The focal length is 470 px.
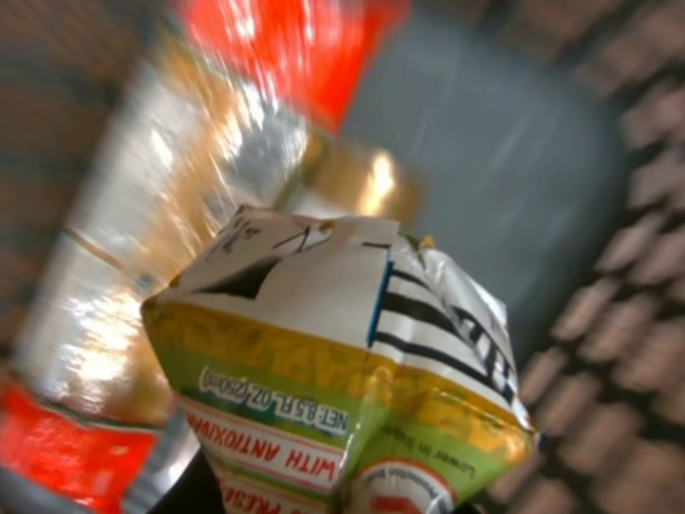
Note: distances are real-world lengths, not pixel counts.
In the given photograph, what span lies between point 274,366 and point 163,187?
0.167 metres

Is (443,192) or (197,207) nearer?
(197,207)

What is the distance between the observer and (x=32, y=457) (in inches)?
9.04

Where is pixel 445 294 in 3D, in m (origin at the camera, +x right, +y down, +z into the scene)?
(0.017, 0.006, 0.077)

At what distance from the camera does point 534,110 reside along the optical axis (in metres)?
0.222

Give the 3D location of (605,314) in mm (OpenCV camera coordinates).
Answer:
(107, 24, 197)

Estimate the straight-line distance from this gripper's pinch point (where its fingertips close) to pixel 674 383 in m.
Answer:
0.133

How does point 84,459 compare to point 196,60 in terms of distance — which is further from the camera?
point 84,459

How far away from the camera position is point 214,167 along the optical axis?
20.4 centimetres

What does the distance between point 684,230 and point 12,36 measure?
24.3 centimetres

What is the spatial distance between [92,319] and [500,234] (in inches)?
8.01

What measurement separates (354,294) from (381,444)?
0.020 meters

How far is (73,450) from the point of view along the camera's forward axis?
22.9 centimetres

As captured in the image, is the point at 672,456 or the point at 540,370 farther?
the point at 540,370

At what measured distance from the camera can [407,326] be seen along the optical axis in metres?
0.066

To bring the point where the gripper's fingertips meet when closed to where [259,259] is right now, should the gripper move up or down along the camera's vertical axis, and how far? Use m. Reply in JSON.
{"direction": "up", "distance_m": 0.034}

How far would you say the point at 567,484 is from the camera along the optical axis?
17.4 cm

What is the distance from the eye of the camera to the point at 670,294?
0.173 metres

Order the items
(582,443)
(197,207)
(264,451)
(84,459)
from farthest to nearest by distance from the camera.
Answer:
(84,459) > (197,207) > (582,443) > (264,451)

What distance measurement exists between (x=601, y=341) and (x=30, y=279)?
0.830 ft

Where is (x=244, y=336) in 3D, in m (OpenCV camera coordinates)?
(-0.013, 0.011, 0.062)

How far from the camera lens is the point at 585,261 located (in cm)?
22.0

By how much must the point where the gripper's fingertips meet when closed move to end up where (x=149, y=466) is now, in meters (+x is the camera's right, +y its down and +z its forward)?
(-0.098, 0.082, 0.153)

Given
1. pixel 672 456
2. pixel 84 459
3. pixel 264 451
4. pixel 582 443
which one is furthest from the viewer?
pixel 84 459

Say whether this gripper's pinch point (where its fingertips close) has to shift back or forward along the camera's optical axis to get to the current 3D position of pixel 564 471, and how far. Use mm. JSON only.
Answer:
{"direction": "forward", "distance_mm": 83}

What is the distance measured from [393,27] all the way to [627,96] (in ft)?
0.332

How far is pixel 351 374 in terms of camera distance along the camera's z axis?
2.35 inches
